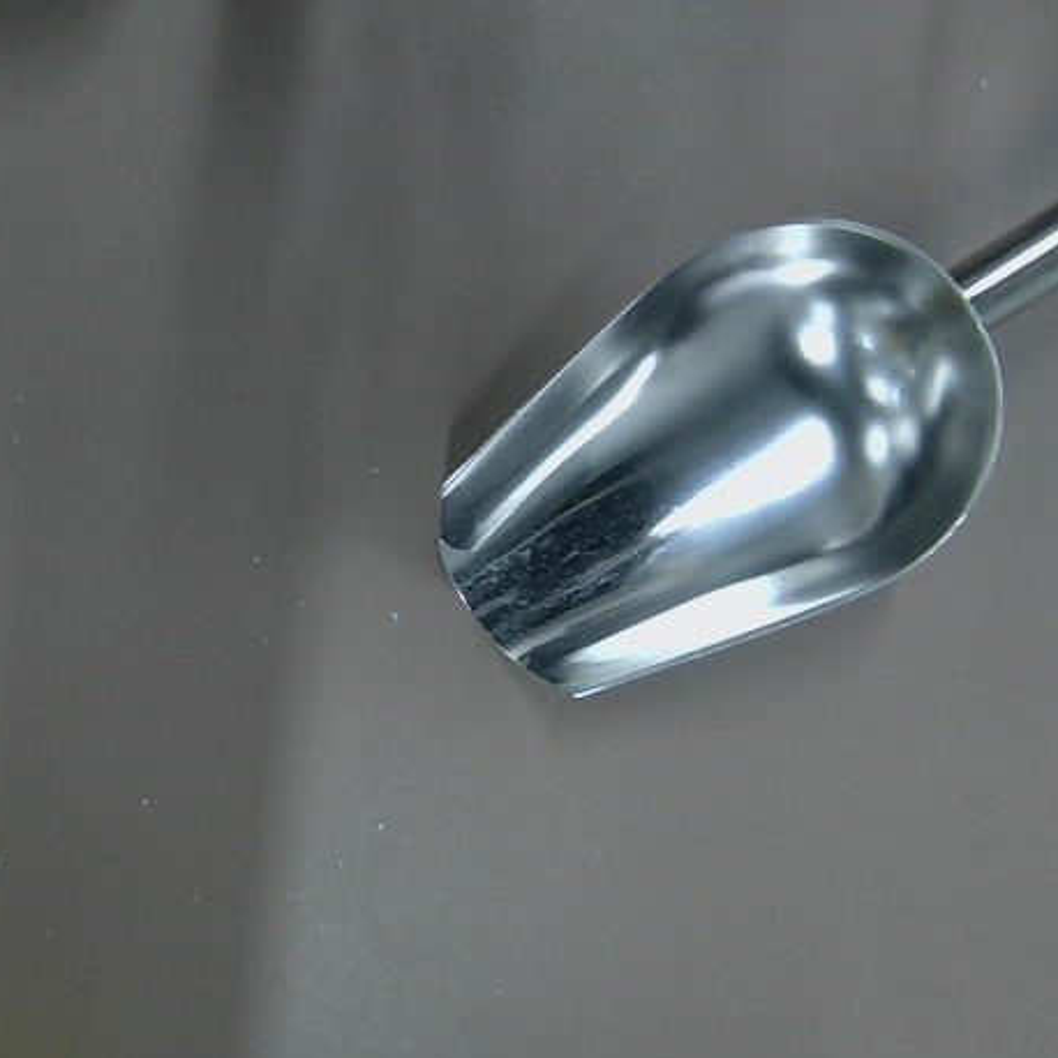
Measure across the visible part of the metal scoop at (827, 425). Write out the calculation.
True span ≈ 9.5 cm
Edges: (750, 232), (888, 578)
Apparent span = √((888 − 750)² + (578 − 232)²) = 373 px
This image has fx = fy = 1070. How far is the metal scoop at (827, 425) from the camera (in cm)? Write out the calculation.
Distance = focal length × true span / apparent span = 1070 × 9.5 / 373 = 27.3 cm
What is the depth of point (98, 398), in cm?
30.8
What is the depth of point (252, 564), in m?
0.311
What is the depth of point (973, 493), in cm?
26.2
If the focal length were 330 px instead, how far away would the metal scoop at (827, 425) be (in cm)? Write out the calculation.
Distance = focal length × true span / apparent span = 330 × 9.5 / 373 = 8.4 cm
